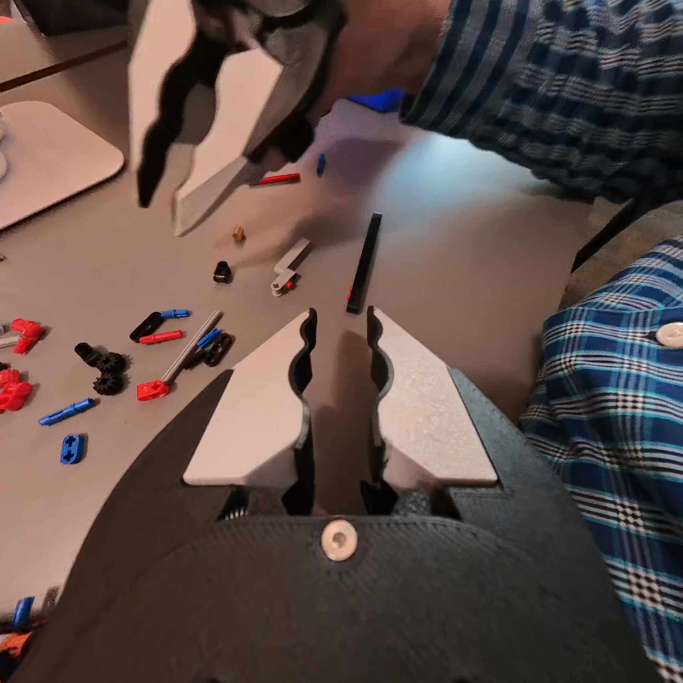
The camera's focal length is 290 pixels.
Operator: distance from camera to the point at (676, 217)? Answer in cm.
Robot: Close to 147 cm.
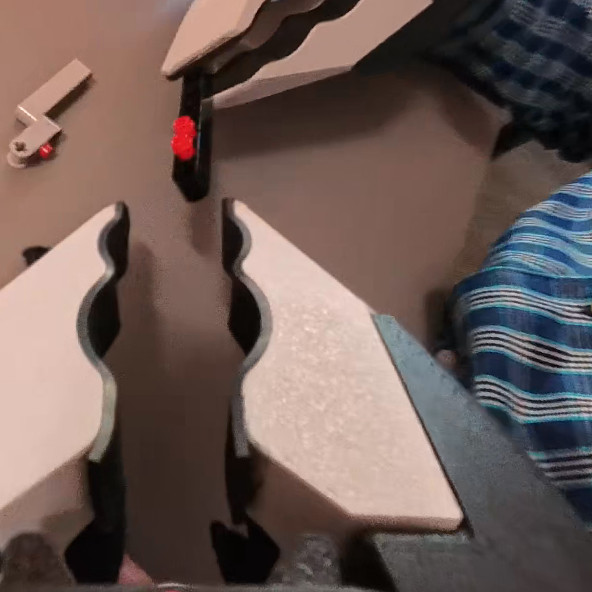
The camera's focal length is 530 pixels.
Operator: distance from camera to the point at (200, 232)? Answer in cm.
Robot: Close to 20 cm.
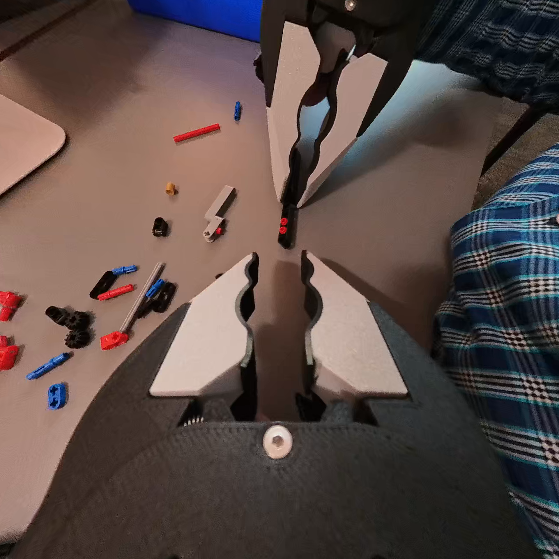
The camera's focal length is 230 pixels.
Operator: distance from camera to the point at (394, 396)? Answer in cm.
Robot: Close to 6 cm.
